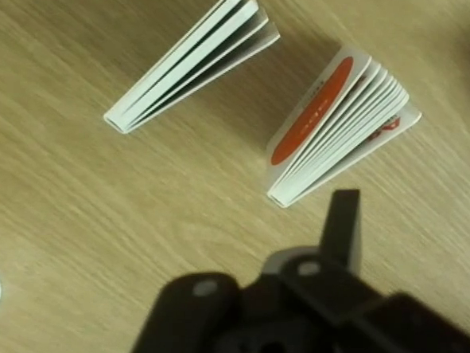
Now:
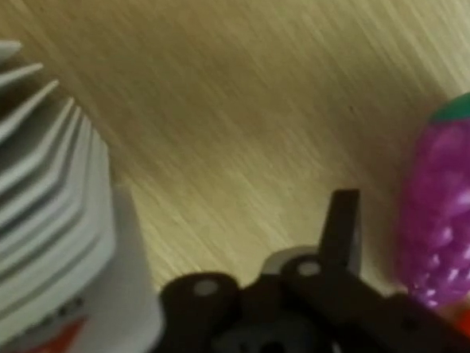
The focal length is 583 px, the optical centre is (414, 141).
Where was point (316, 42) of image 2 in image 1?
[450, 18]
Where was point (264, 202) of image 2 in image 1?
[438, 90]
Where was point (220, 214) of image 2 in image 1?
[421, 97]
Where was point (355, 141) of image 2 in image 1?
out of view
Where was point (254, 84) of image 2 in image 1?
[428, 41]
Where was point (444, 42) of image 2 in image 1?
out of view
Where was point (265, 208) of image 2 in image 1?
[438, 92]
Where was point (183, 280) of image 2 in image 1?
on the gripper
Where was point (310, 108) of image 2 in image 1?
[452, 47]
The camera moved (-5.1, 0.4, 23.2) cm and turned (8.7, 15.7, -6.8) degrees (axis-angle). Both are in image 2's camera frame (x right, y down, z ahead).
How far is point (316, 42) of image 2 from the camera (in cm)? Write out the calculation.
Same point in image 1: (450, 18)
Lens distortion: small
With the camera's turn undone = (450, 18) rotated by (-8.7, -15.7, 6.8) degrees = (298, 103)
Shift in y = 103 - 42 = 61 px
Pixels from centre = 103 - 141 = -38 px
Depth = (focal length · move down - pixels from centre · move ahead) / shift = (583 · 0.4 - (-38) · 23.2) / 61 = (233.2 - (-881.6)) / 61 = 1114.8 / 61 = 18.3 cm
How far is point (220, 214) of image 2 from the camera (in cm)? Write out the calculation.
Same point in image 1: (421, 97)
Lens distortion: small
With the camera's turn undone = (421, 97) rotated by (-8.7, -15.7, 6.8) degrees = (258, 177)
Shift in x = 258 - 220 = 38 px
Pixels from centre = 258 - 414 = -156 px
Depth = (focal length · move right - pixels from centre · move ahead) / shift = (583 · (-5.1) - (-156) · 23.2) / 38 = (-2973.3 - (-3619.2)) / 38 = 645.9 / 38 = 17.0 cm
